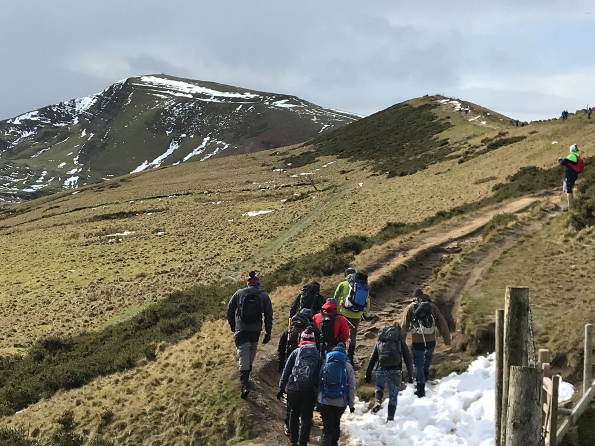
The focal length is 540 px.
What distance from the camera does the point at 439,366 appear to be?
1239cm

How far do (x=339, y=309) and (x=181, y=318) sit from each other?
10.1 metres

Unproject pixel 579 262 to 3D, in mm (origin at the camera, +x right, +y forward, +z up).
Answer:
(8459, 16147, -1201)

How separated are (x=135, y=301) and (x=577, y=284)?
22145 millimetres

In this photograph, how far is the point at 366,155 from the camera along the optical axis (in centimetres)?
7927

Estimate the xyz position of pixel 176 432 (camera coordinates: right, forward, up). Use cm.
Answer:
(-254, 1131, -440)

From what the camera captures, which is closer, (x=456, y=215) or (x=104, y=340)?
(x=104, y=340)

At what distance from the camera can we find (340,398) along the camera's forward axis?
8.69 m

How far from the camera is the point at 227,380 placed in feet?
41.7

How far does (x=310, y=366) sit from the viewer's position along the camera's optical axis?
8.95 meters

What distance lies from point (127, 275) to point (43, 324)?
293 inches

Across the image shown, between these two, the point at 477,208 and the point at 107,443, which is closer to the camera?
the point at 107,443

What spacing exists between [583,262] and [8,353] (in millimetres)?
23371

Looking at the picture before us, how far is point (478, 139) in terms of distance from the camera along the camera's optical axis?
66.2 m

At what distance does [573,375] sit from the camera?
10.6 meters

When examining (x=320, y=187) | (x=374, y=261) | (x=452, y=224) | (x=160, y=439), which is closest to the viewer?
(x=160, y=439)

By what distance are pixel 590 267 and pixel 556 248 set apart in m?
2.62

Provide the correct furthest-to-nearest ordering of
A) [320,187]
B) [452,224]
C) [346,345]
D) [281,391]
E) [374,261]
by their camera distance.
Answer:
[320,187]
[452,224]
[374,261]
[346,345]
[281,391]

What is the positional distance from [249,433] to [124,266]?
29.0m

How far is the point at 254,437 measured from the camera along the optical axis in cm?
1052

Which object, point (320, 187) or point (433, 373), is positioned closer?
point (433, 373)

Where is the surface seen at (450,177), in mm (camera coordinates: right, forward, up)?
(13030, 46179, 3849)

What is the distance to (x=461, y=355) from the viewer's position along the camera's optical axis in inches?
502
